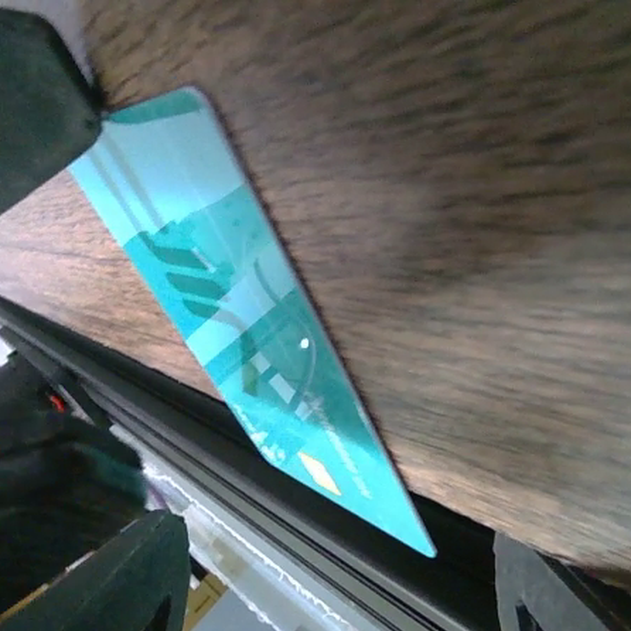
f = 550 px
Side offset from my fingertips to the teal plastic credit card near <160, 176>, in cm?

Just about 2.5 cm left.

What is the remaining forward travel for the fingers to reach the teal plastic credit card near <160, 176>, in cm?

0.5 cm or so.

